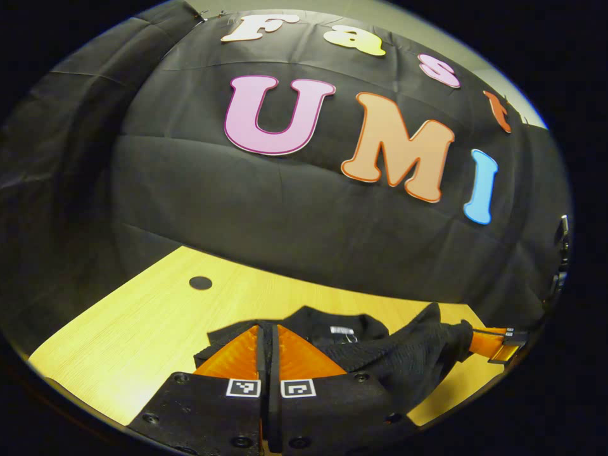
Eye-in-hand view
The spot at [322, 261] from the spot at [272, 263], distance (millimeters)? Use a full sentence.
From the spot at [322, 261] to the spot at [272, 263] it is 146 millimeters.
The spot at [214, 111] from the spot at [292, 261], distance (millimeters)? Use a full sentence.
From the spot at [214, 111] to the spot at [292, 261] it is 550 millimeters.
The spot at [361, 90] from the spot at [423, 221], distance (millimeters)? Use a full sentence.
From the spot at [361, 90] to the spot at [423, 221] it is 461 millimeters.
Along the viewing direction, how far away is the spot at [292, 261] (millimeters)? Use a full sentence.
From the viewpoint of this photo, the spot at [292, 261] is 568 millimeters away.
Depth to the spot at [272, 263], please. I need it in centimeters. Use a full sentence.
Relative to the camera, the spot at [272, 263] sits at a depth of 56.7 centimeters.
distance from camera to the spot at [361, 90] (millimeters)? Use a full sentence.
From the lens, the spot at [361, 90] is about 427 millimeters away.
